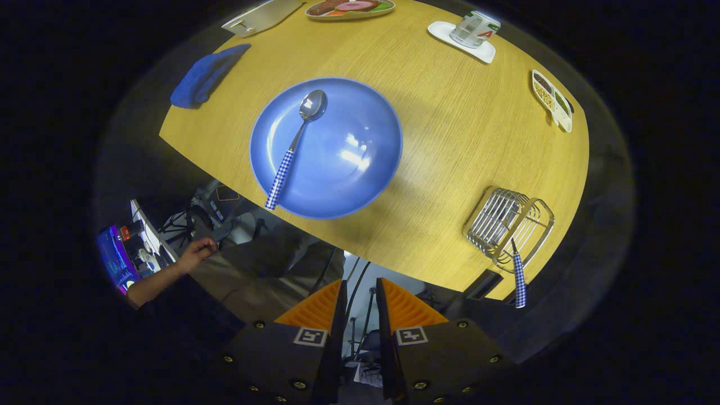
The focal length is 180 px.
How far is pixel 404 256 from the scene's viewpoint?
286 mm

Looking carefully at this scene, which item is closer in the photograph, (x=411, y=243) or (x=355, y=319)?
(x=411, y=243)

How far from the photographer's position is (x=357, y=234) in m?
0.275

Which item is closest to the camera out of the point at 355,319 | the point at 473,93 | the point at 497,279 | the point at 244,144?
the point at 473,93

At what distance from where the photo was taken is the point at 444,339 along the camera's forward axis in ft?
0.187

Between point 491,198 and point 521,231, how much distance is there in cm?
14.2

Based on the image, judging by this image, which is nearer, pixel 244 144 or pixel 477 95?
pixel 477 95

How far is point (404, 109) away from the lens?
21.6 centimetres

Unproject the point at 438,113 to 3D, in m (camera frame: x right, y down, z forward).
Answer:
(0.105, -0.157, 0.213)

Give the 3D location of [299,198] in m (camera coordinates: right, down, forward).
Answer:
(-0.090, -0.018, 0.244)

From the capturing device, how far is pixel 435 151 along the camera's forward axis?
233 millimetres

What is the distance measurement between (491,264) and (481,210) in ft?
0.510

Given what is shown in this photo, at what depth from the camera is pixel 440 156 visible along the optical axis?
23.4cm

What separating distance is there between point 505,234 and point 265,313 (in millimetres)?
432

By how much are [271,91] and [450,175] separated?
0.322 m

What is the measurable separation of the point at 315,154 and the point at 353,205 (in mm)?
96

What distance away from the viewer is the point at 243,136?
0.239 metres

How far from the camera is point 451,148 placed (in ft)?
0.752

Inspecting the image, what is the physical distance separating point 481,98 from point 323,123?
25.5 cm

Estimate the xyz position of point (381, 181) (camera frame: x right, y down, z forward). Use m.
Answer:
(0.021, -0.040, 0.226)

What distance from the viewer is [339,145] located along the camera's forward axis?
23.2 cm

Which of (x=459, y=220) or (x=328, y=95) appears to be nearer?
(x=328, y=95)

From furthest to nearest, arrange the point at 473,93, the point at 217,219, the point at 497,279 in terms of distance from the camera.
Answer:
1. the point at 217,219
2. the point at 497,279
3. the point at 473,93
